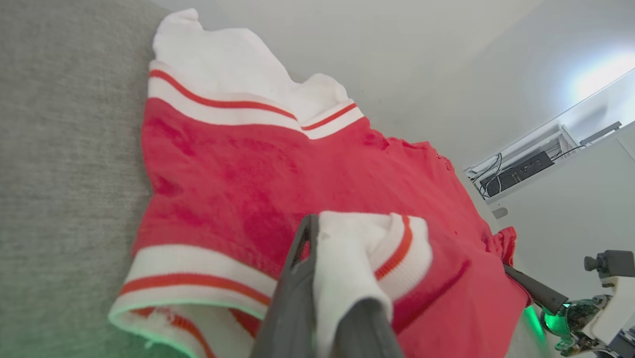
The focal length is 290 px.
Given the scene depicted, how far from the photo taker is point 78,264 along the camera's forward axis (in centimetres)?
8.3

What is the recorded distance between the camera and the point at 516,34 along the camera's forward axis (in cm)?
52.9

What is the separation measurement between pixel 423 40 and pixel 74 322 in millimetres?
544

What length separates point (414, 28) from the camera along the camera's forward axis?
45.4 cm

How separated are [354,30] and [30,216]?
17.28 inches

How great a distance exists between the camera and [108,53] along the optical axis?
5.12 inches

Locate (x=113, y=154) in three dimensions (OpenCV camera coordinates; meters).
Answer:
(-0.075, -0.009, 0.106)

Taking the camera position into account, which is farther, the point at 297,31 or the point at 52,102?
the point at 297,31

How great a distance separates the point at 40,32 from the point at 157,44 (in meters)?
0.048

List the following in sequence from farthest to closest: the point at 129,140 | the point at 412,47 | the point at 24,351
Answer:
the point at 412,47
the point at 129,140
the point at 24,351

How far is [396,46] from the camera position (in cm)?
47.5

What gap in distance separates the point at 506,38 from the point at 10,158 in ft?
2.244

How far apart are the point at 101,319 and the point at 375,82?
532mm

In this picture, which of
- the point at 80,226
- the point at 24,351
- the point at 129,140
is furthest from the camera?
the point at 129,140

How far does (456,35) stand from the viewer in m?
0.492

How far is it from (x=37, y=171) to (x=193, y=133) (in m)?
0.065

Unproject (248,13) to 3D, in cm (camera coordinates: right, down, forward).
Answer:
(-8.8, -20.9, 36.1)

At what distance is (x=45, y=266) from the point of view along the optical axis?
0.078 m

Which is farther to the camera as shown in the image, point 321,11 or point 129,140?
point 321,11

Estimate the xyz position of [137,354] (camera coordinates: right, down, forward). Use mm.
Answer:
(-52, 50, 82)

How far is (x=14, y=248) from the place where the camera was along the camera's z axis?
76 millimetres

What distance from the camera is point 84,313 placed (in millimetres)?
78

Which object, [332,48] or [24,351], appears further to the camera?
[332,48]
